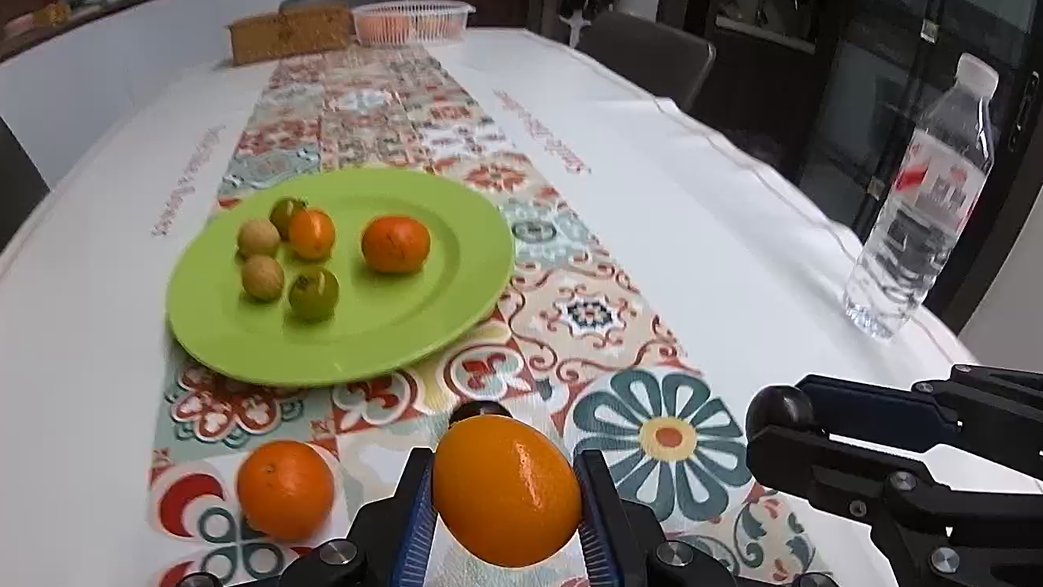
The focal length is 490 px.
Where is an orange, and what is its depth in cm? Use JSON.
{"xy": [504, 488], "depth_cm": 10.2}
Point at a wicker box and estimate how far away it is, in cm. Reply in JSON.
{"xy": [315, 28], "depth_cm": 76.8}
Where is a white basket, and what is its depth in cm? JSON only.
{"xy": [421, 21], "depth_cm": 80.8}
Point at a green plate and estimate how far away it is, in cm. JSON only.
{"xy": [390, 321], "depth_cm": 25.2}
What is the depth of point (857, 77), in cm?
97.7
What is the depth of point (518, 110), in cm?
53.3
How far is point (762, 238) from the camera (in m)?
0.366
